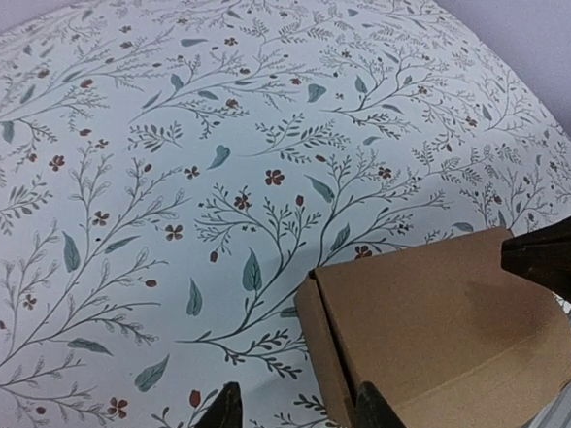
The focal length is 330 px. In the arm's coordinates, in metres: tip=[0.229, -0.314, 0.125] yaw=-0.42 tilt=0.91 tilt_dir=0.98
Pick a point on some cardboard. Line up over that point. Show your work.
Cardboard: pixel (464, 345)
Going straight down, the gripper lands at: (259, 387)
Gap right in the image ≈ 0.107 m
Gap up in the image ≈ 0.019 m
Image right, in the arm's axes = (cos(yaw), sin(yaw)) = (cos(-0.42), sin(-0.42)) = (0.913, -0.408)
Image up, in the arm's axes = (-sin(yaw), cos(yaw)) = (0.408, 0.913)
Move = gap right × image right + gap up × image up = 0.107 × (0.913, -0.408) + 0.019 × (0.408, 0.913) = (0.105, -0.026) m
New position = tip + move = (0.229, -0.314) + (0.105, -0.026) = (0.334, -0.340) m
Length of the move = √(0.105² + (-0.026)²) = 0.108 m
Lined up already (within 0.02 m)? 0.108 ≥ 0.02, so no
